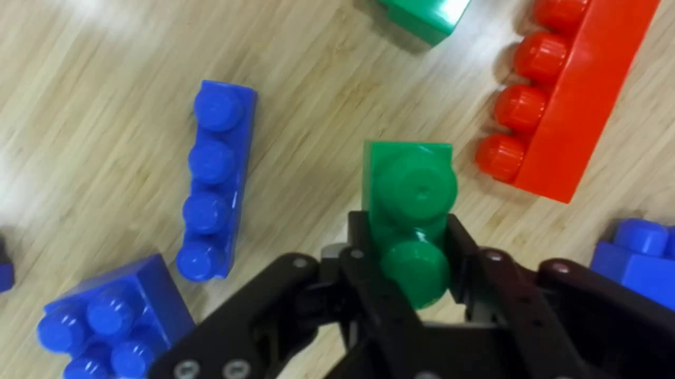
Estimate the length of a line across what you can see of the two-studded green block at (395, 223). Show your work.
Real size ~ 3.0 cm
Endpoints: (368, 221), (445, 228)
Size in the image = sqrt((445 - 368)**2 + (228 - 221)**2) = 77 px
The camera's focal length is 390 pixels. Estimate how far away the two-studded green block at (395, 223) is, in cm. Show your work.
Distance = focal length * real size / size in the image = 390 * 3.0 / 77 = 15.2 cm
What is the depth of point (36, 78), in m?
0.248
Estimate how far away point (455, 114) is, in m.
0.259
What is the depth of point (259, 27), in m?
0.245
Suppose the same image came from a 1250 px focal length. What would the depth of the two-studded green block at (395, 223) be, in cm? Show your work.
Distance = focal length * real size / size in the image = 1250 * 3.0 / 77 = 48.7 cm
